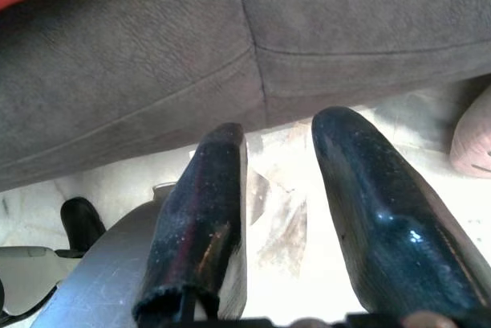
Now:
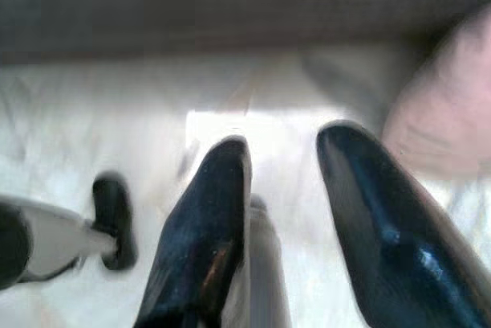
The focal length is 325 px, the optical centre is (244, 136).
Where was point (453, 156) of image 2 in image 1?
out of view
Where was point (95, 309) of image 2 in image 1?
out of view
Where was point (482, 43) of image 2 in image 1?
out of view
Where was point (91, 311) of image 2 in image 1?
out of view
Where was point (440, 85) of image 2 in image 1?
out of view
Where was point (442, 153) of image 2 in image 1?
out of view
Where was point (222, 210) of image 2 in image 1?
on the gripper
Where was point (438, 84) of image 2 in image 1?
out of view
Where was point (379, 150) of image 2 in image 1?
on the gripper
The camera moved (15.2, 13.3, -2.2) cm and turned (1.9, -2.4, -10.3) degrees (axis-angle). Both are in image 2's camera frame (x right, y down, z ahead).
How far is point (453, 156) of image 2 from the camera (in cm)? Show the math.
In image 1: out of view, so can't triangulate
Estimated depth ≈ 47.0 cm
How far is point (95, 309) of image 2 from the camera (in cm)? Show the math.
In image 1: out of view, so can't triangulate
Estimated depth ≈ 64.3 cm
